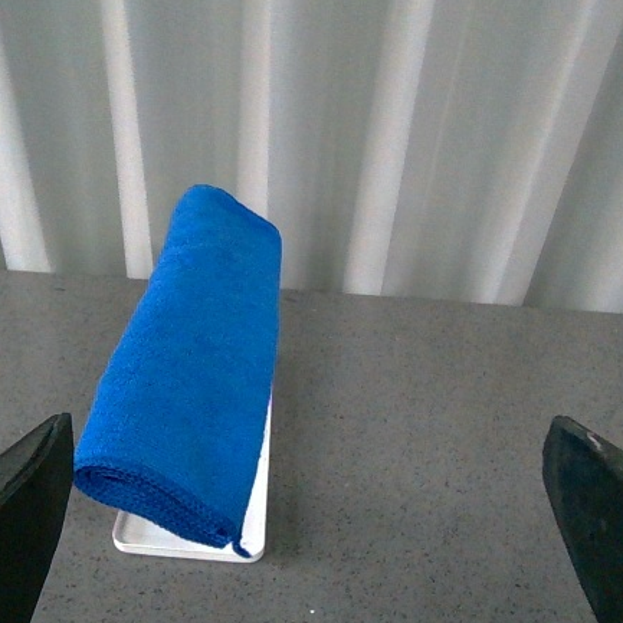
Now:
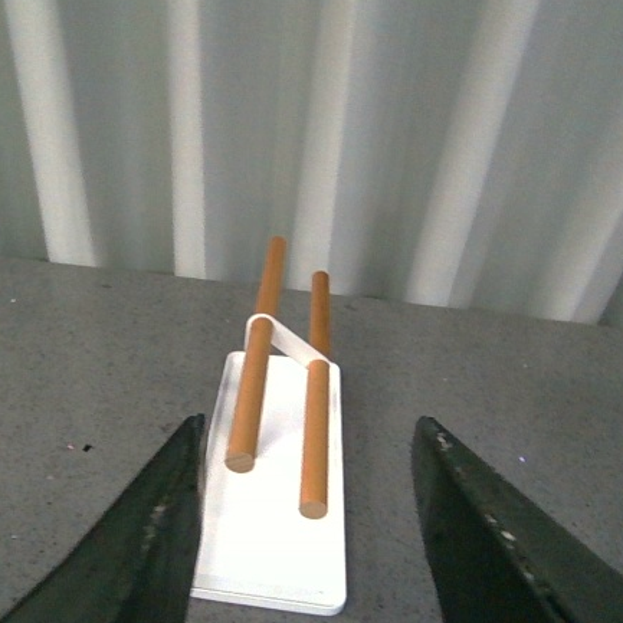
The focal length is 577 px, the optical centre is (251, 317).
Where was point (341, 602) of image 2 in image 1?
[260, 551]
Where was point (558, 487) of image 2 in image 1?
[468, 447]
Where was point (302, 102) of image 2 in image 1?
[232, 111]
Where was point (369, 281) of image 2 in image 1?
[308, 274]
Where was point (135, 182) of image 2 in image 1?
[84, 190]
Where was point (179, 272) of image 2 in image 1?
[130, 274]
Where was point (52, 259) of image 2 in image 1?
[10, 267]
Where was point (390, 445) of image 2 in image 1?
[317, 418]
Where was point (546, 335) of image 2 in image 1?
[471, 317]
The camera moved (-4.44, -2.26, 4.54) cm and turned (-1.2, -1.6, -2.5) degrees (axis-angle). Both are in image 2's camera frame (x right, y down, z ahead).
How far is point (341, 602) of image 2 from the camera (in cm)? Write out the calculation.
Same point in image 1: (260, 551)
Lens distortion: small
With the camera's turn undone = (260, 551) rotated by (1.2, 1.6, 2.5) degrees = (266, 538)
Shift in x = 266 - 341 = -75 px
Pixels from centre = 266 - 251 = 15 px
Depth = (focal length × move right - pixels from centre × move ahead) / shift = (577 × (-4.44) - 15 × 4.54) / (-75) = (-2561.88 - 68.1) / (-75) = -2629.98 / (-75) = 35.1 cm
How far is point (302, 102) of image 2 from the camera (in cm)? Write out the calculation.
Same point in image 1: (232, 111)
Lens distortion: small
With the camera's turn undone = (232, 111) rotated by (1.2, 1.6, 2.5) degrees = (257, 97)
Shift in x = 257 - 302 = -45 px
Pixels from centre = 257 - 251 = 6 px
Depth = (focal length × move right - pixels from centre × move ahead) / shift = (577 × (-4.44) - 6 × 4.54) / (-45) = (-2561.88 - 27.24) / (-45) = -2589.12 / (-45) = 57.5 cm
